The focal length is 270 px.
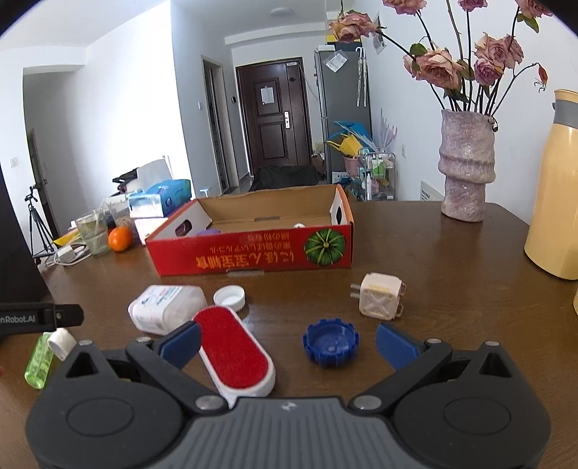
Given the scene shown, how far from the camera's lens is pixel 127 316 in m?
0.338

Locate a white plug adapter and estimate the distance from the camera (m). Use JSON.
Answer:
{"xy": [379, 301], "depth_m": 0.280}

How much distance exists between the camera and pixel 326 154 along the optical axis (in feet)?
9.680

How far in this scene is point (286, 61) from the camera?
3.689 metres

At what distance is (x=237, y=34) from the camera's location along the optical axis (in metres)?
3.249

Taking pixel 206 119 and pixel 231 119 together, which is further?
pixel 231 119

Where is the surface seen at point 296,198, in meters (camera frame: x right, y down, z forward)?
(0.014, -0.133, 0.569)

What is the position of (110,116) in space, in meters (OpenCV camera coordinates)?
(-2.138, -1.711, 2.317)

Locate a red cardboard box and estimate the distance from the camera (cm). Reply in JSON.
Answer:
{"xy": [253, 253], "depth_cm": 38.9}

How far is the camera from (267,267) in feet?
1.315

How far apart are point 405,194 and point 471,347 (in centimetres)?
174.7

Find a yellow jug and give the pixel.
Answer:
(555, 188)

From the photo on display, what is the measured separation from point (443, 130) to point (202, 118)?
126.79 inches

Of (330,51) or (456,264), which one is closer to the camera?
(456,264)

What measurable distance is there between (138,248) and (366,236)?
500mm

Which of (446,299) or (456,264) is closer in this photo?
(446,299)

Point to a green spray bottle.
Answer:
(40,359)

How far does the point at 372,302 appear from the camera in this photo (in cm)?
28.5

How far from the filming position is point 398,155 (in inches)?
71.94

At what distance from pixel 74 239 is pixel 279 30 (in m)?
4.526

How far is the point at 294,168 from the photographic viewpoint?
1779mm

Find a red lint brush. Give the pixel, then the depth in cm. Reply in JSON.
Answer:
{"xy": [233, 355], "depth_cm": 23.1}

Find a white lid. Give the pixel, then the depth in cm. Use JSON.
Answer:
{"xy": [229, 298], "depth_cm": 33.3}
